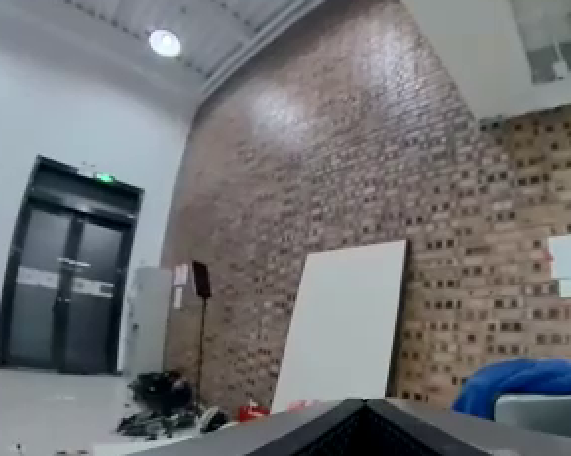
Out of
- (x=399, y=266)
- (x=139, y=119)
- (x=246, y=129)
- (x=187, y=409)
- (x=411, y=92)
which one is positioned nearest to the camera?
(x=399, y=266)

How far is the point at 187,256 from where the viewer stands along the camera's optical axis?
4482 millimetres

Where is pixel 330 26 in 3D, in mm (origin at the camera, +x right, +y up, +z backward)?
(449, 2530, -3396)

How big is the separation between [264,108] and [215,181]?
4.108ft

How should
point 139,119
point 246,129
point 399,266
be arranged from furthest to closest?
point 139,119
point 246,129
point 399,266

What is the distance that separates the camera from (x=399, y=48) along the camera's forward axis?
2.36 metres

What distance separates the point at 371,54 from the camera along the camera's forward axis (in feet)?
8.61

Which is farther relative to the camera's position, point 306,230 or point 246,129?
point 246,129

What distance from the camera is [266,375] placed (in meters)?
2.48

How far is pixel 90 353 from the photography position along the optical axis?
4628mm

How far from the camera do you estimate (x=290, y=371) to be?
6.558 feet

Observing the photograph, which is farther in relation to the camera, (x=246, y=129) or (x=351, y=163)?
(x=246, y=129)

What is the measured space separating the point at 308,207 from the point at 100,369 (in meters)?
4.74

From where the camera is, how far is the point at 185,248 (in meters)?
4.61

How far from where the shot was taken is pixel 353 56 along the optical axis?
2.83 meters

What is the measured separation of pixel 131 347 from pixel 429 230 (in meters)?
4.63

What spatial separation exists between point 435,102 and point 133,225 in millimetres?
5227

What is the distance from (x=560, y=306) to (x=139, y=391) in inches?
169.11

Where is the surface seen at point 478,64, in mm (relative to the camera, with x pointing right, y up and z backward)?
(946, 881, -1245)

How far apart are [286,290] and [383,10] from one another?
302.2 cm

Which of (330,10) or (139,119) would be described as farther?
(139,119)

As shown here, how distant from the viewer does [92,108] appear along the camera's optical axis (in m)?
5.04

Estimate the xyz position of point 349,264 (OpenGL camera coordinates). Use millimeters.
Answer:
(441, -254, -2030)
